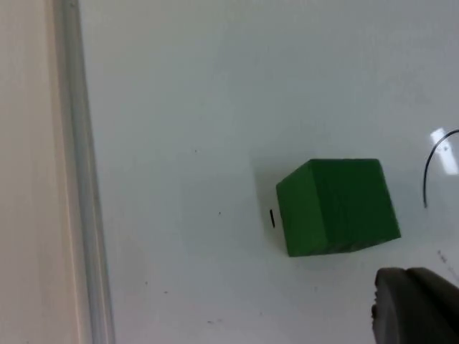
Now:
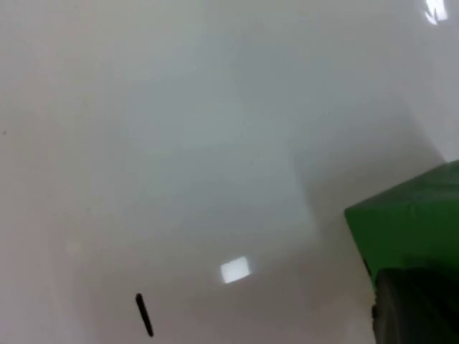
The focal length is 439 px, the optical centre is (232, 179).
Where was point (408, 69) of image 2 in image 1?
[398, 151]
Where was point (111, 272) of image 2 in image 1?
[258, 202]
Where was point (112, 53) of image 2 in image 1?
[268, 118]
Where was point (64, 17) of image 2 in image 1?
[251, 101]
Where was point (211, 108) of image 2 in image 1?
[305, 148]
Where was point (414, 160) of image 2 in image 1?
[398, 193]
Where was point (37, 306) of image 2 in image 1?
[229, 207]
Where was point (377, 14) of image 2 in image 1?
[385, 124]
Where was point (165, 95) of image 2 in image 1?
[287, 138]
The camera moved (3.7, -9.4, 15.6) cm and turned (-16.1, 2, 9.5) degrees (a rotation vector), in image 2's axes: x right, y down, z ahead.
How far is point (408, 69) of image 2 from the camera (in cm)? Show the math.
Match in image 1: (398, 151)
Lens distortion: small
Corrected for the turn = (398, 151) rotated by (16.1, -2, -9.5) degrees = (374, -5)
Disparity in y = -5 - 69 = -74 px
Pixels from centre = -5 - 179 = -184 px
Depth = (focal length * move down - pixels from centre * move ahead) / disparity = (439 * (-9.4) - (-184) * 15.6) / (-74) = (-4126.6 - (-2870.4)) / (-74) = -1256.2 / (-74) = 17.0 cm
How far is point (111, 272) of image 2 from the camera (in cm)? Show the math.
Match in image 1: (258, 202)
Lens distortion: small
Corrected for the turn = (258, 202) rotated by (16.1, -2, -9.5) degrees = (236, 74)
Disparity in y = 74 - 272 = -198 px
Pixels from centre = 74 - 179 = -105 px
Depth = (focal length * move down - pixels from centre * move ahead) / disparity = (439 * (-9.4) - (-105) * 15.6) / (-198) = (-4126.6 - (-1638)) / (-198) = -2488.6 / (-198) = 12.6 cm
